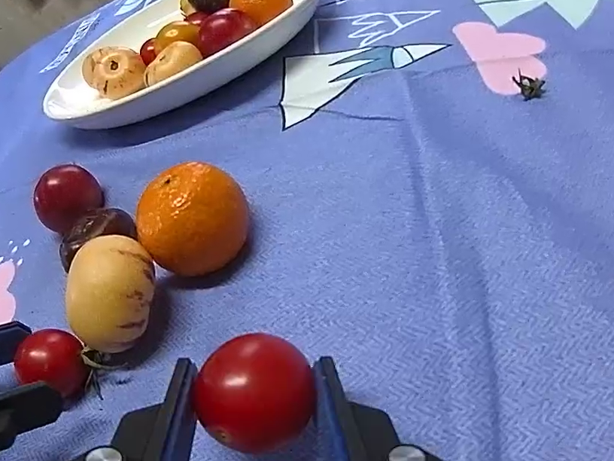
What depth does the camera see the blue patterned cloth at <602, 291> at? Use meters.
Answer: about 0.117 meters
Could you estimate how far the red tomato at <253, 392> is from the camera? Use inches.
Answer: about 4.1 inches
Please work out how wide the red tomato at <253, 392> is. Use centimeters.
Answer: about 3.1 centimeters
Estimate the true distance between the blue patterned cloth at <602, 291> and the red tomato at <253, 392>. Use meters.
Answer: about 0.113 meters
